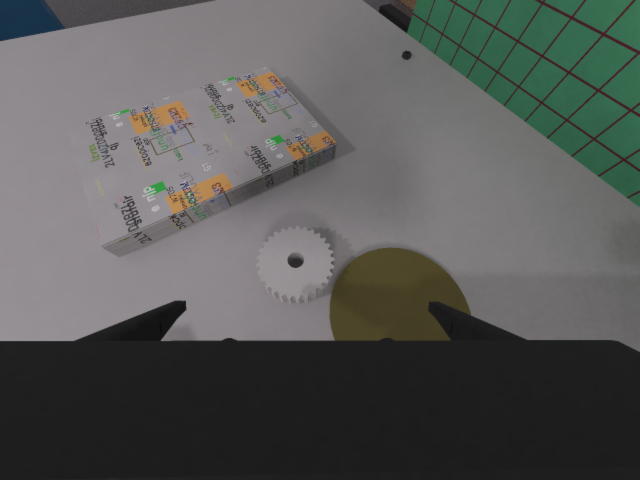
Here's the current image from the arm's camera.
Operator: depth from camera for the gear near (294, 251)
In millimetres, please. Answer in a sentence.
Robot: In this image, the depth of the gear near (294, 251) is roughly 165 millimeters.
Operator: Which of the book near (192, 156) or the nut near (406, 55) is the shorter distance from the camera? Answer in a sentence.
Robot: Between the book near (192, 156) and the nut near (406, 55), the one closer to the camera is the book.
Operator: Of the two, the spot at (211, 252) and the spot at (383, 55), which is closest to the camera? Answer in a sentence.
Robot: Between the spot at (211, 252) and the spot at (383, 55), the one that comes first in depth is the spot at (211, 252).
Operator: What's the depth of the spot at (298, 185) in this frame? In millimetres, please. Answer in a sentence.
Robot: The range from the camera to the spot at (298, 185) is 208 millimeters.
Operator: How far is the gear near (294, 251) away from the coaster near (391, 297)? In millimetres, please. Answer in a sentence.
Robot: Measured point to point, the gear near (294, 251) and the coaster near (391, 297) are 72 millimeters apart.
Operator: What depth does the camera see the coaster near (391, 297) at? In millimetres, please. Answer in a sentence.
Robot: The coaster near (391, 297) appears at a camera distance of 165 millimeters.
